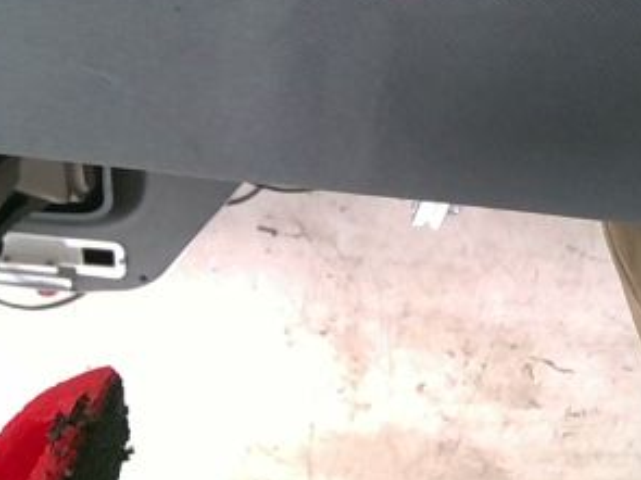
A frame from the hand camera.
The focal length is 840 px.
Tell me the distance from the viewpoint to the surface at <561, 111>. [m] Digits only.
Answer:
0.190
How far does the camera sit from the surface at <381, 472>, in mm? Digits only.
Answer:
2037
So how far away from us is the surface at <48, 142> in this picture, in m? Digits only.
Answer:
0.206
